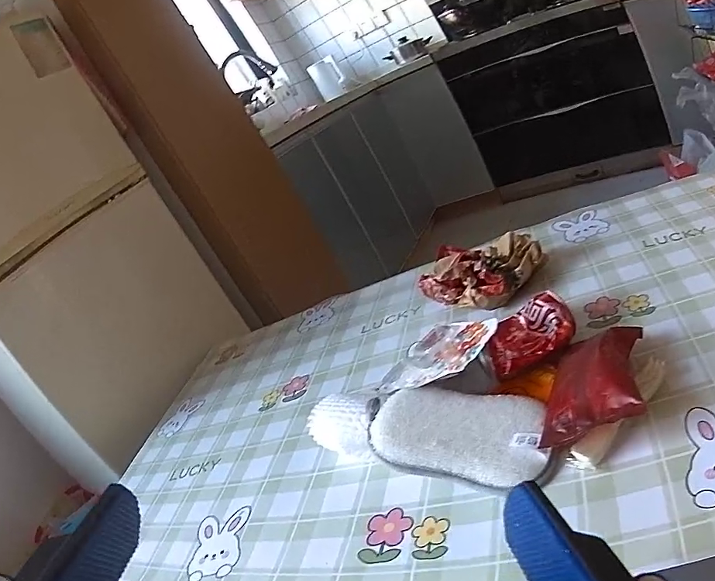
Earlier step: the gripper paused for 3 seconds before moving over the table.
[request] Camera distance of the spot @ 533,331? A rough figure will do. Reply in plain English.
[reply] I'd estimate 441mm.
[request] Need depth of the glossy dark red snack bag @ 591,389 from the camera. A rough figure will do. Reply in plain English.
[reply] Approximately 320mm.
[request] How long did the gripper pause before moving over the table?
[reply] 3 seconds
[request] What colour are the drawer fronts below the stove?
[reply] The drawer fronts below the stove are black.
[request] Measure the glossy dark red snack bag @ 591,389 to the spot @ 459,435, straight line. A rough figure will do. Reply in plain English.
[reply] They're about 111mm apart.
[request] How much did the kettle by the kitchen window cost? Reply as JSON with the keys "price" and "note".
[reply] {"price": null, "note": "The photo can't show what it cost."}
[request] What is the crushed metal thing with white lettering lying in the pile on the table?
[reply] A crushed drink can
